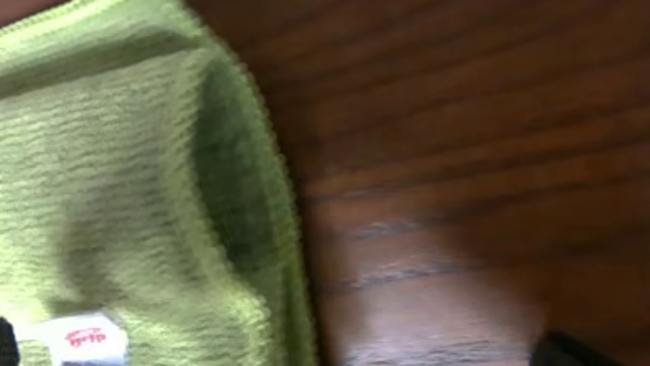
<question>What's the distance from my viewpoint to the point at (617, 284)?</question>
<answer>9.7 cm.</answer>
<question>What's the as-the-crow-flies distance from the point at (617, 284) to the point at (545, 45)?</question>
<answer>4.3 cm.</answer>
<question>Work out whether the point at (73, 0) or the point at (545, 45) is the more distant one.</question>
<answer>The point at (73, 0).</answer>
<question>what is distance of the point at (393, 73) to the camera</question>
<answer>10.5 cm.</answer>
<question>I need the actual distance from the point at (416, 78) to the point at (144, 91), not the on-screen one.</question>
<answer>5.1 cm.</answer>
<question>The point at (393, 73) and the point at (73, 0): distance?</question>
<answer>7.8 cm.</answer>
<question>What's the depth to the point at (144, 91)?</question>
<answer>9.5 cm.</answer>
